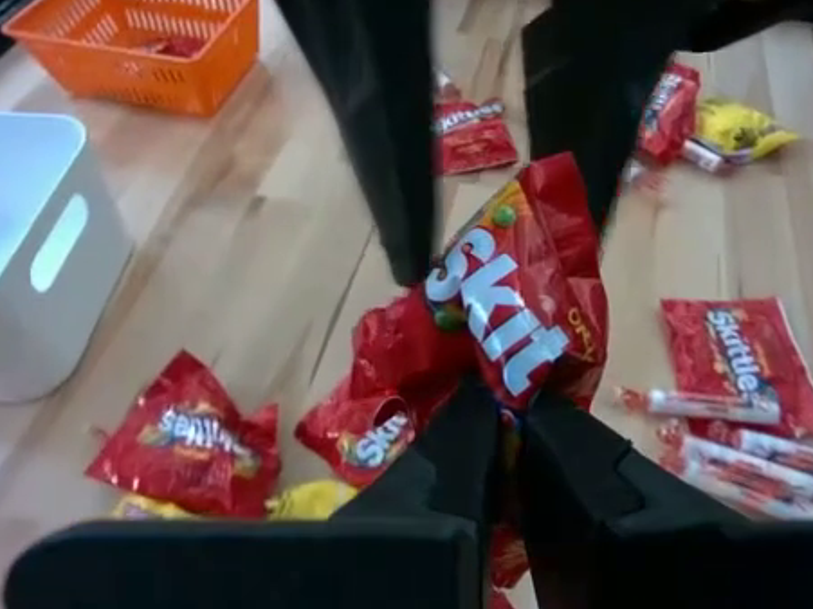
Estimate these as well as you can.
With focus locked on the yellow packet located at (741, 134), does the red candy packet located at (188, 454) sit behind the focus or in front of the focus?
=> in front of the focus
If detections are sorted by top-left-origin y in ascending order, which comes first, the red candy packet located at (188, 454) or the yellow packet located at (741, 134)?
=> the yellow packet
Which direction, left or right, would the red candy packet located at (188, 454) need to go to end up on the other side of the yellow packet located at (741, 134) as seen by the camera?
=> right
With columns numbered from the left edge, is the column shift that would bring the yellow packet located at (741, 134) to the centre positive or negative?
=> negative
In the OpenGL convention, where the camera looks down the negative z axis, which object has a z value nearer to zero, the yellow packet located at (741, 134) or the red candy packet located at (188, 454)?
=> the red candy packet
